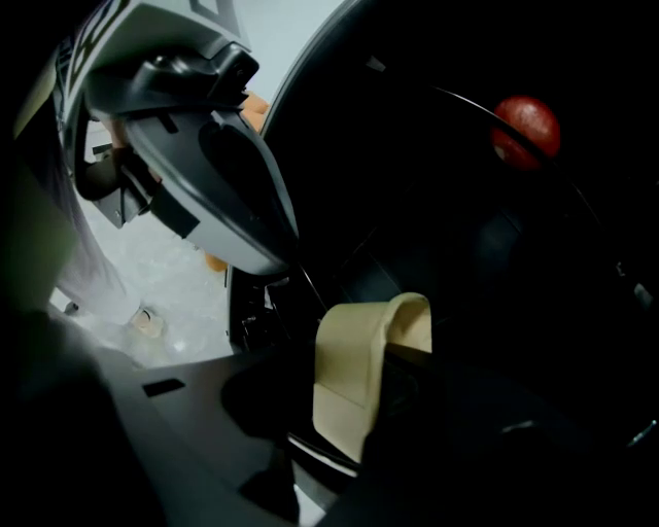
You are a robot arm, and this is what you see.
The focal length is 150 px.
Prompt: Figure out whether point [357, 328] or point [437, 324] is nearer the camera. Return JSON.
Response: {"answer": "point [357, 328]"}

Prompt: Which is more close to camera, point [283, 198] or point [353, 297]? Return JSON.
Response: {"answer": "point [283, 198]"}

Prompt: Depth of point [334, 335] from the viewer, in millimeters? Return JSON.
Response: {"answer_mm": 95}

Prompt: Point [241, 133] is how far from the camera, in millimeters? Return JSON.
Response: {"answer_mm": 74}

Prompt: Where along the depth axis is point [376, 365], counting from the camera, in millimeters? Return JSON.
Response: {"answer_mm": 67}

